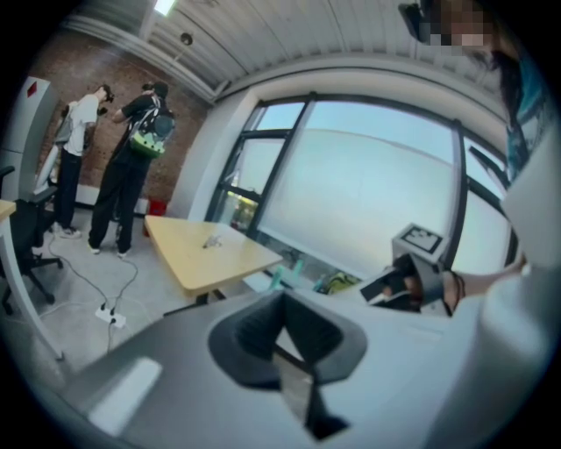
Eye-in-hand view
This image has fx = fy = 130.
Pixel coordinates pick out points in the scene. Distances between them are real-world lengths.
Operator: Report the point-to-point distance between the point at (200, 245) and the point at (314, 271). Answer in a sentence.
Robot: The Euclidean distance from the point at (200, 245) to the point at (314, 271) measures 45.3 in.
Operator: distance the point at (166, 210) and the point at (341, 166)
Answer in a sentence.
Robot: The point at (166, 210) and the point at (341, 166) sit about 117.3 in from each other.
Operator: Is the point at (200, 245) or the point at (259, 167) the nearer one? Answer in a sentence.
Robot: The point at (200, 245) and the point at (259, 167) differ in depth, and the closer of them is the point at (200, 245).
